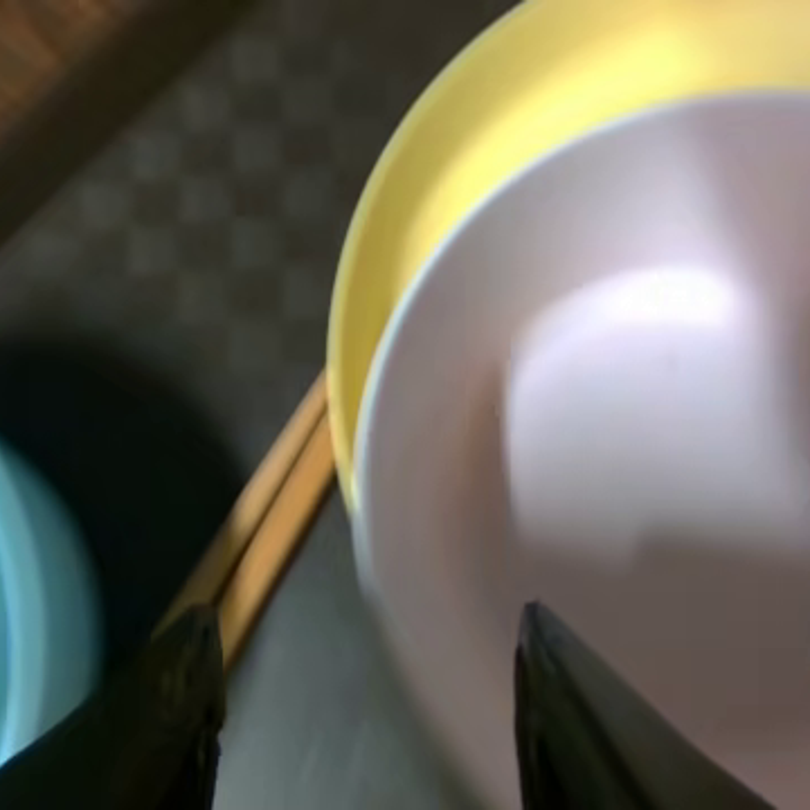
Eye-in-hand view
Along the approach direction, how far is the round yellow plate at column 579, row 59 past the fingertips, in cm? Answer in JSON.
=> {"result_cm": 10.6}
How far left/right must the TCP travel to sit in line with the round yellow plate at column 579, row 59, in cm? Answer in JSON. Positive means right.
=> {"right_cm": 4.8}
